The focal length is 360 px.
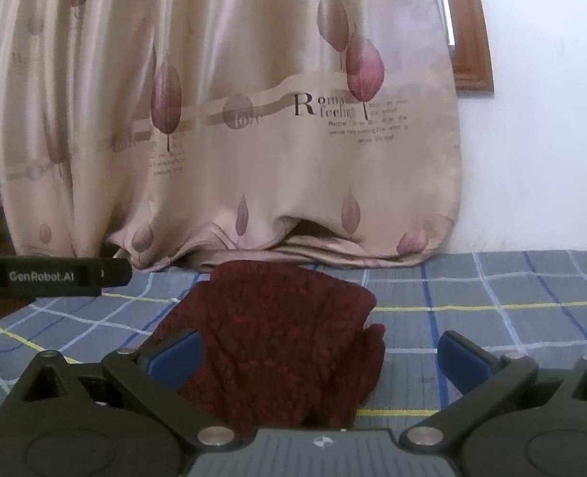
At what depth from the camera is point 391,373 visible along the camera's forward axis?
0.34 metres

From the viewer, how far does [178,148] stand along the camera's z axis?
67.7cm

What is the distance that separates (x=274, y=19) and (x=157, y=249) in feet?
1.74

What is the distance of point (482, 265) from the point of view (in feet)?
1.86

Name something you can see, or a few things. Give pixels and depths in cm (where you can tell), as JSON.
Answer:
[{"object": "garment", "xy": [279, 349]}, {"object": "white wall", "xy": [566, 120], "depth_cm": 49.1}, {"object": "beige curtain", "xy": [231, 120], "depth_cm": 72.0}]

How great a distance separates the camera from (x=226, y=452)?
2.06 inches

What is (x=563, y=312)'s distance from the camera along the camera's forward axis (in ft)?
1.25

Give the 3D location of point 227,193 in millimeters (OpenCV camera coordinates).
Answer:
(-145, -100, 768)

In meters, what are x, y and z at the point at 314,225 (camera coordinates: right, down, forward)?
(0.040, -0.026, 0.687)

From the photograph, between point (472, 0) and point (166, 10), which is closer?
point (472, 0)

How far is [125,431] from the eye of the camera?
0.177ft

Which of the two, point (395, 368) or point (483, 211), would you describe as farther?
point (483, 211)

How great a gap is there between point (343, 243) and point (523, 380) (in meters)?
0.61

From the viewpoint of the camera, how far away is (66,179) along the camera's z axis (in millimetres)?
843

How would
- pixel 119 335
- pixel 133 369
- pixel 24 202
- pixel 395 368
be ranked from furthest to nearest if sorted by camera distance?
pixel 24 202 > pixel 119 335 > pixel 395 368 > pixel 133 369

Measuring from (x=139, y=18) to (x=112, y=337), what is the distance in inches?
29.61

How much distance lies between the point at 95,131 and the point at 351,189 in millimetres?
606

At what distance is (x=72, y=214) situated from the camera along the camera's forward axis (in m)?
0.83
